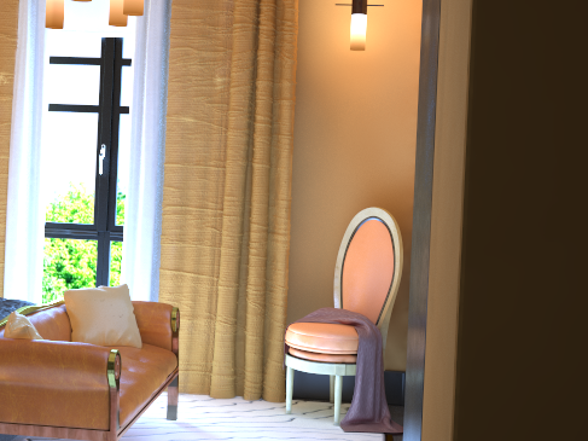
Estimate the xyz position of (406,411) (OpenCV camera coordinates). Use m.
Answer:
(0.26, 0.45, 2.58)

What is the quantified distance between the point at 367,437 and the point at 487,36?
164 inches

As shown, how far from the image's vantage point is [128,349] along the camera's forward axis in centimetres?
523

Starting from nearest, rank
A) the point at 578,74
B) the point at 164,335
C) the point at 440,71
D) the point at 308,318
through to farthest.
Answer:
the point at 578,74
the point at 440,71
the point at 164,335
the point at 308,318

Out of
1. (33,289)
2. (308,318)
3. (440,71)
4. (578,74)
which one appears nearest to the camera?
(578,74)

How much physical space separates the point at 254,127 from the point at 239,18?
0.63 metres

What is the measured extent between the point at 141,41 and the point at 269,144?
3.24 feet

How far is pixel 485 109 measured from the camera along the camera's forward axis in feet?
4.96

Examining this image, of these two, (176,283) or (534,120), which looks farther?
(176,283)

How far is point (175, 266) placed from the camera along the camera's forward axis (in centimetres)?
625

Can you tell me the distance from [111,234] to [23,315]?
7.45 ft

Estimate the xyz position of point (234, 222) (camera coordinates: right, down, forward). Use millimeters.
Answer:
(-341, 13, 6136)

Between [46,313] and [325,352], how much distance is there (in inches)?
58.7

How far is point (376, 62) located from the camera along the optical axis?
6.29 metres

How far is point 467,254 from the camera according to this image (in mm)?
1520

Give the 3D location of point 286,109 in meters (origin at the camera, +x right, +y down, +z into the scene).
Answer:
(-0.04, -0.64, 6.12)

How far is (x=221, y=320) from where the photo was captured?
6158mm

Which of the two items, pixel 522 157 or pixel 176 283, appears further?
pixel 176 283

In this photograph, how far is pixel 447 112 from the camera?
71.5 inches

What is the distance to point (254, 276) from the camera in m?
6.14

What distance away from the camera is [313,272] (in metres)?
6.35

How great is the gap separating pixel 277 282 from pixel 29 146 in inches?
66.7

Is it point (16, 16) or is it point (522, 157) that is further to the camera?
point (16, 16)
